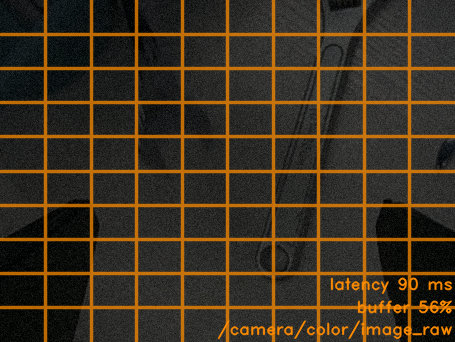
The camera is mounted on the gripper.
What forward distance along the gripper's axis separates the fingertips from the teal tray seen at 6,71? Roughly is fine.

16 centimetres.

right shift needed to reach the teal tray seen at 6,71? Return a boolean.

False

